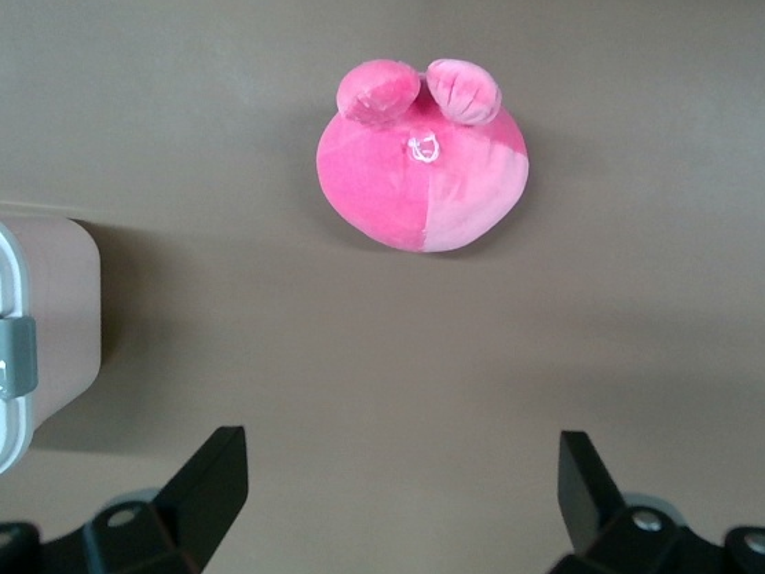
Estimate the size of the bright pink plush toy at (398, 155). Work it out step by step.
Real size ≈ 18.1 cm
Edge pixels: (316, 157), (526, 153)
Apparent size = √((526 - 316)² + (157 - 153)²) = 210 px
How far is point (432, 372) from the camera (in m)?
0.575
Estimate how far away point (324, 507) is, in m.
0.599
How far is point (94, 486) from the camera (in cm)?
59.9
